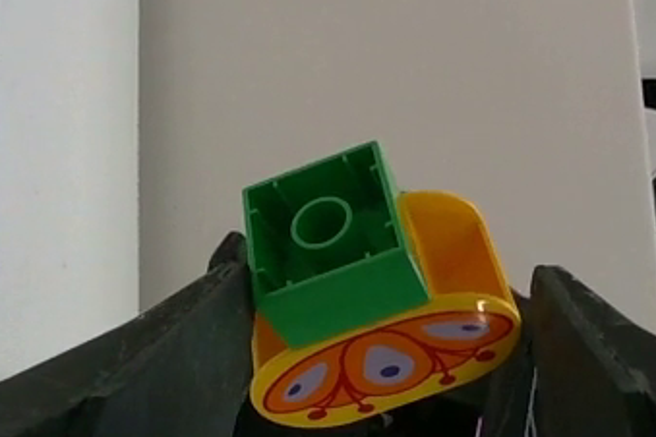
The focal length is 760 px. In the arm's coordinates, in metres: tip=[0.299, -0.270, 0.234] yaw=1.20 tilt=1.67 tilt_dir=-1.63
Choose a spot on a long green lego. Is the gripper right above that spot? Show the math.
Long green lego: at (331, 258)
Spot straight below the gripper: (401, 278)
Offset right in the picture ~ 0.005 m, ignoring height (the point only appears left of the landing spot because of the viewpoint)
Offset up in the picture ~ -0.011 m, ignoring height (the point only appears above the landing spot because of the viewpoint)
Picture right, in the arm's axes = (cos(yaw), sin(yaw)) = (cos(1.20), sin(1.20)) = (0.362, 0.932)
Picture up, in the arm's axes = (-sin(yaw), cos(yaw)) = (-0.932, 0.362)
Move = offset right * picture right + offset up * picture up = 0.005 * (0.362, 0.932) + (-0.011) * (-0.932, 0.362) = (0.012, 0.001) m
Goal = tip + move = (0.299, -0.270) + (0.012, 0.001) = (0.311, -0.269) m
Distance to move = sqrt(0.012**2 + 0.001**2) = 0.012 m
Lined up (within 0.02 m)? 0.012 < 0.02, so yes
